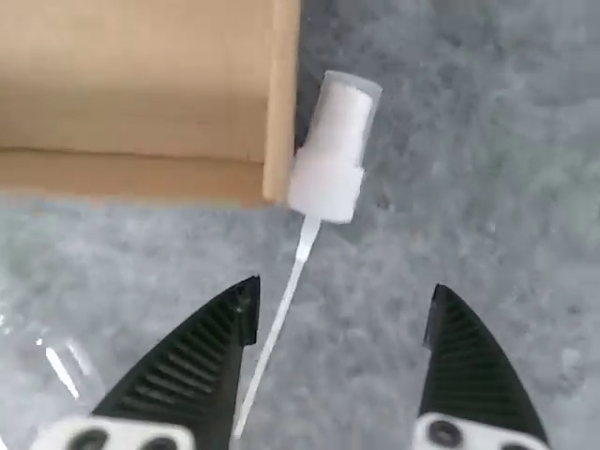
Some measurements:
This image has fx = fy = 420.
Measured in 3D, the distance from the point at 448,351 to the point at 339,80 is 8.4 cm.
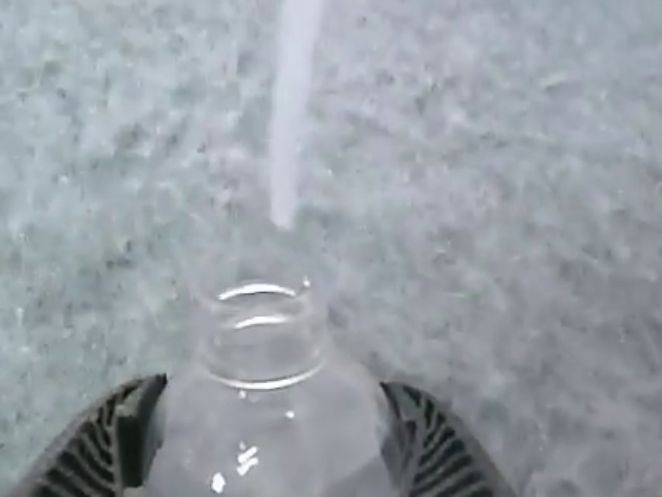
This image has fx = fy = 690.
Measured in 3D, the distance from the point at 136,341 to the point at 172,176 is 6.0 cm.
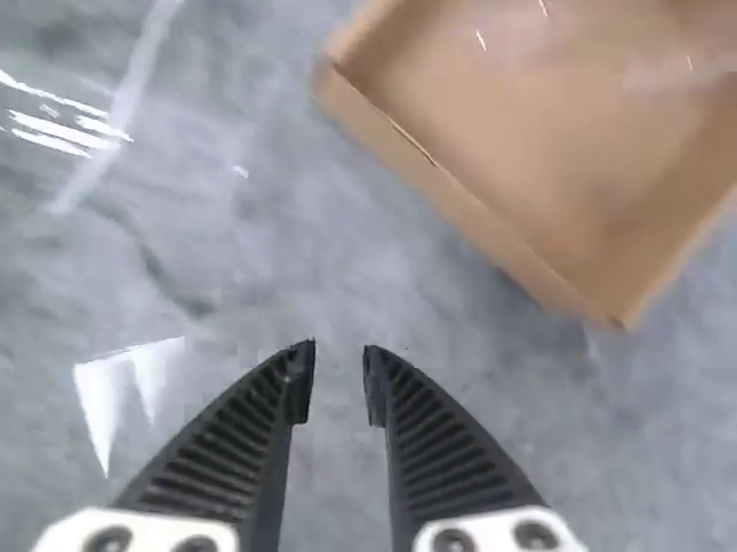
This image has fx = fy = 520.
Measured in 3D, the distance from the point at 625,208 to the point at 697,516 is 16.1 cm.
